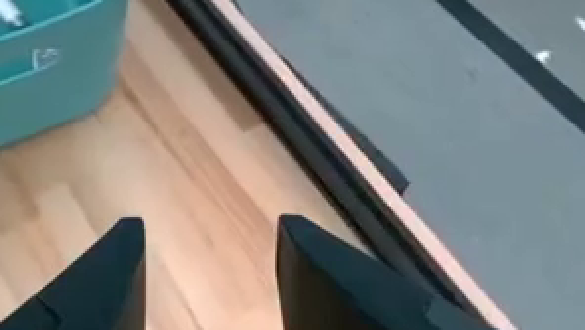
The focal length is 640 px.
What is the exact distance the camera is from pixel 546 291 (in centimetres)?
136.0

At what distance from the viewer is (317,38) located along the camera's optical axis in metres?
1.583

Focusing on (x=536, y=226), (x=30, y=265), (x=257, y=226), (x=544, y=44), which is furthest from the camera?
(x=544, y=44)

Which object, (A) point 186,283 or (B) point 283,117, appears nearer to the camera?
(A) point 186,283

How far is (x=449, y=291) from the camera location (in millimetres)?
382

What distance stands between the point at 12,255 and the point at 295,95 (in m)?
0.203

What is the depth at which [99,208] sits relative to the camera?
37.8cm

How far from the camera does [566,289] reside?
4.496 feet

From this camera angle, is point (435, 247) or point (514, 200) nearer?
point (435, 247)

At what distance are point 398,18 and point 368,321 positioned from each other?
5.410 feet

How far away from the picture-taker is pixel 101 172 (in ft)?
1.278

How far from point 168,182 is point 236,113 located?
69 mm

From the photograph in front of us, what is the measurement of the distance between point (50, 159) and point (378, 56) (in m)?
1.275

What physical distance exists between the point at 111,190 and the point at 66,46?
0.102 m

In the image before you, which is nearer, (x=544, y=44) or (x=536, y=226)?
(x=536, y=226)

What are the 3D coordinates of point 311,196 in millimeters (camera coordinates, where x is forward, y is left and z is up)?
(410, -9, -19)

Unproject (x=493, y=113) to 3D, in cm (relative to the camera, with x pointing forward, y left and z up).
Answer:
(156.0, -43.8, 11.9)

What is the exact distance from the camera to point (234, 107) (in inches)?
17.02

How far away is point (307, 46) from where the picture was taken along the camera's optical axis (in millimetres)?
1566

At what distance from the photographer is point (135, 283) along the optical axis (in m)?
0.080

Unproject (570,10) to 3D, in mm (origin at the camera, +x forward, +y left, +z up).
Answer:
(1775, -686, 395)

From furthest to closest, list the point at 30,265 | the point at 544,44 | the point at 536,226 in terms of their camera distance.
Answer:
the point at 544,44
the point at 536,226
the point at 30,265

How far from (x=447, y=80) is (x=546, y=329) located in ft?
1.893
